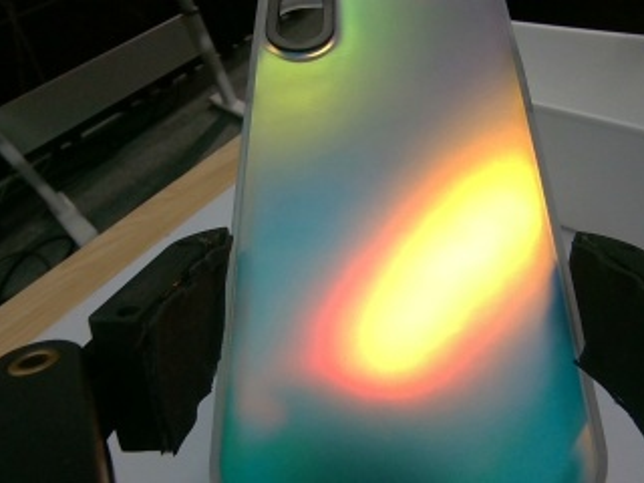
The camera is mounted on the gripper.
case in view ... 1.
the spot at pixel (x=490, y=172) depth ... 8.7 cm.
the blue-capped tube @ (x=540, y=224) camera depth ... Blue-capped tube not found.
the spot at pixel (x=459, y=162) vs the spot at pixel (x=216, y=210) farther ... The spot at pixel (x=216, y=210).
